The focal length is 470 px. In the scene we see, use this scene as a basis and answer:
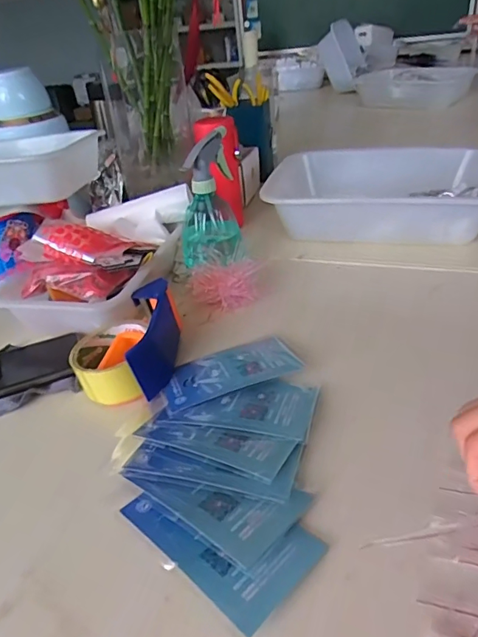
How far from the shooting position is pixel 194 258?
646 millimetres

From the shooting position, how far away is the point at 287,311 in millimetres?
592

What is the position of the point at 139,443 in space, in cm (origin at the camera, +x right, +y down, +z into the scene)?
(-8.6, 10.8, 40.7)

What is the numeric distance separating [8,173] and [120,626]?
1.778 ft

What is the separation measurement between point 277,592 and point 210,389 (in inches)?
7.55

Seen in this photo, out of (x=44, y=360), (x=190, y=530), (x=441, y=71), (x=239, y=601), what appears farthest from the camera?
(x=441, y=71)

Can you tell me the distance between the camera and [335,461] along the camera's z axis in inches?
15.18

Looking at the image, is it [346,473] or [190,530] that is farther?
[346,473]

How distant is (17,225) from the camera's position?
0.61 metres

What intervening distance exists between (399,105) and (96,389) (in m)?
1.39

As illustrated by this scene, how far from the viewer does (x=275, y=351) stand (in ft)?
1.63

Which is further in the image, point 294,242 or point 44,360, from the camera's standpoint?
point 294,242

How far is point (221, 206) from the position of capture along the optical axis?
64.3 cm

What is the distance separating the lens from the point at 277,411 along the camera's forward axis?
0.42 meters

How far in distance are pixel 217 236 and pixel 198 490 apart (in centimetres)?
40.2

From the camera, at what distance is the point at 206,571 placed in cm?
31.1

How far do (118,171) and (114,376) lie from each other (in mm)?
444

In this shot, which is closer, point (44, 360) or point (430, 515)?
point (430, 515)

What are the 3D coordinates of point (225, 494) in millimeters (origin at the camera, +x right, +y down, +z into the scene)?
(-10, 131, 351)

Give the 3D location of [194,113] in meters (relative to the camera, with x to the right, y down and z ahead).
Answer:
(-0.090, -0.411, 0.940)

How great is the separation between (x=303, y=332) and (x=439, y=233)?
0.26 m

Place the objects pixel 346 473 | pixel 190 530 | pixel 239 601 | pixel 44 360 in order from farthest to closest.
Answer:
pixel 44 360 → pixel 346 473 → pixel 190 530 → pixel 239 601

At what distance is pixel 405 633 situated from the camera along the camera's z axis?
11.15 inches
